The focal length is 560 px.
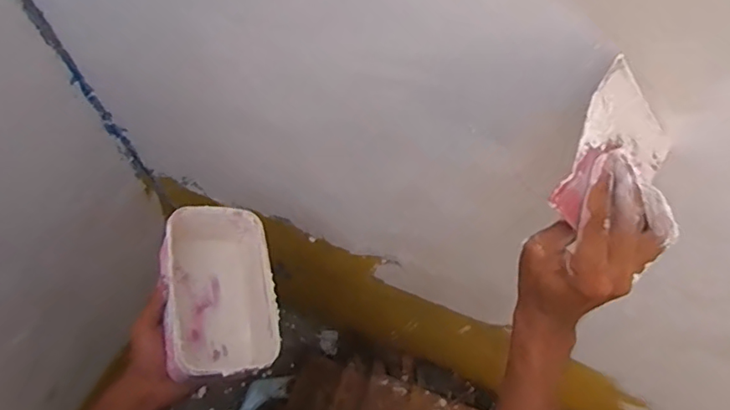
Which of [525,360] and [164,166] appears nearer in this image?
[525,360]

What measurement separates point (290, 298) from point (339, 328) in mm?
160

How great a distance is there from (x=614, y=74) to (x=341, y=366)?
50.93 inches

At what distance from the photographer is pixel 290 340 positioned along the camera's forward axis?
4.837 feet

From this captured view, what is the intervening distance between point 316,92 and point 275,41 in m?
0.067

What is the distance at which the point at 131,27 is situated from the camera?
58.5cm

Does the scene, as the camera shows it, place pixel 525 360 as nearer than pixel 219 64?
Yes

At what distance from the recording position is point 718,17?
1.079ft

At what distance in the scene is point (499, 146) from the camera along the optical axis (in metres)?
0.533

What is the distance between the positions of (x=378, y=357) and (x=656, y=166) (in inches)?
45.14

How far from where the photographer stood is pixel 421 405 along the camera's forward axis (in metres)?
1.486

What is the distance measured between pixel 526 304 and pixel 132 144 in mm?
656

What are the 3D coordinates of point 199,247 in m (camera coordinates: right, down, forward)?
(-0.204, 0.052, 0.687)

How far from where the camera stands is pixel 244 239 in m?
0.698

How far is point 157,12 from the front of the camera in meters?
0.548

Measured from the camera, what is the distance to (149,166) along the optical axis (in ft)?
3.002

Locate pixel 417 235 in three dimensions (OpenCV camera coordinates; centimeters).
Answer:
(7.6, 4.5, 81.5)

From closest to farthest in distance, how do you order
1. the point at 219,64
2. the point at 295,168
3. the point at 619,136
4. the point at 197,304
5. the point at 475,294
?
the point at 619,136
the point at 219,64
the point at 197,304
the point at 295,168
the point at 475,294

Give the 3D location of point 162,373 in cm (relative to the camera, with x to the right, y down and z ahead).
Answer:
(-21.2, 17.7, 58.4)

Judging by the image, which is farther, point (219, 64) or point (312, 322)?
point (312, 322)

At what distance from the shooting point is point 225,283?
0.683m

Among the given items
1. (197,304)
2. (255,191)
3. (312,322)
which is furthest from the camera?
(312,322)

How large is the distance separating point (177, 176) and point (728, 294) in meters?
0.795
